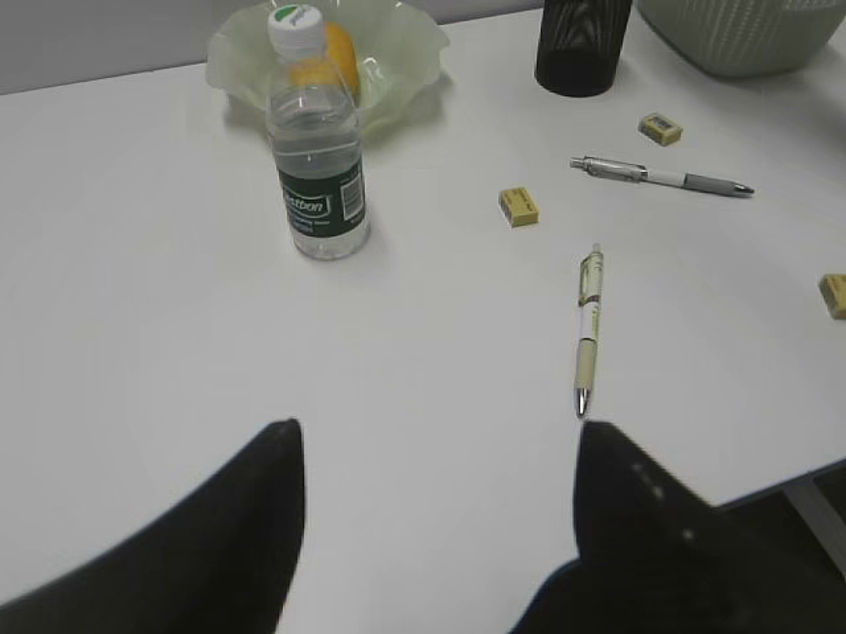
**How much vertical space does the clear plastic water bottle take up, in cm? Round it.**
17

